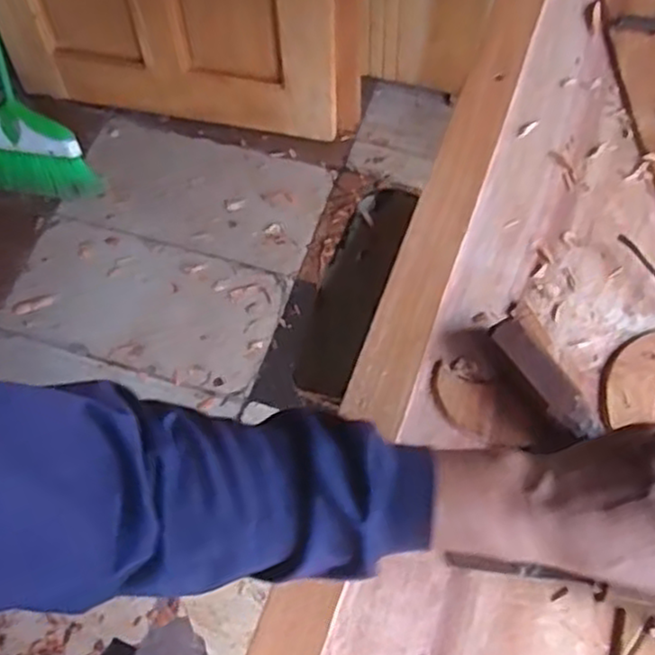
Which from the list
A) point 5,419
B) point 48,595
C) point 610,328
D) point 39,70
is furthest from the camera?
point 39,70

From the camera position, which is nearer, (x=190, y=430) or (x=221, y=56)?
(x=190, y=430)

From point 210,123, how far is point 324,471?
4.974ft

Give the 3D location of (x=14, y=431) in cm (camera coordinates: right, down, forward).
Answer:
(-13.2, 4.5, 30.8)

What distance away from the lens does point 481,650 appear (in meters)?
0.434

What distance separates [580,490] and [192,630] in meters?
1.108

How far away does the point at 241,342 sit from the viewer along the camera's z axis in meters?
1.551

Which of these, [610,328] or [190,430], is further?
[610,328]

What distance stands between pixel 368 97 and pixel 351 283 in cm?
128.4

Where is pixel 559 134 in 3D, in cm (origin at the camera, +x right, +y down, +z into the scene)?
(19.2, -15.7, 59.7)

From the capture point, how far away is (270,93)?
1679 mm

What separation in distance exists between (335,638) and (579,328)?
11.05 inches

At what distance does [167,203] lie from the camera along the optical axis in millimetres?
1685

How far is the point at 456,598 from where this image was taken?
44.8 cm

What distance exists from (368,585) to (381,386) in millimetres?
138

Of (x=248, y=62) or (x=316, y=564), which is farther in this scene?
(x=248, y=62)

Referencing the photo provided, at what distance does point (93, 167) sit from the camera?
171.3 cm

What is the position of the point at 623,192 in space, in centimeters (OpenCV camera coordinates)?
(23.6, -10.6, 57.2)

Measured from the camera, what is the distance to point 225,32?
5.285 feet

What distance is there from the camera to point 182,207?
167.8 centimetres

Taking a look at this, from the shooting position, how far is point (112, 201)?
5.553 feet

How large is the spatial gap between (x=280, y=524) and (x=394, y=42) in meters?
1.485

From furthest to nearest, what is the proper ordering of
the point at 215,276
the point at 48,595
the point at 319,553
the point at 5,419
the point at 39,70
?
the point at 39,70, the point at 215,276, the point at 319,553, the point at 48,595, the point at 5,419
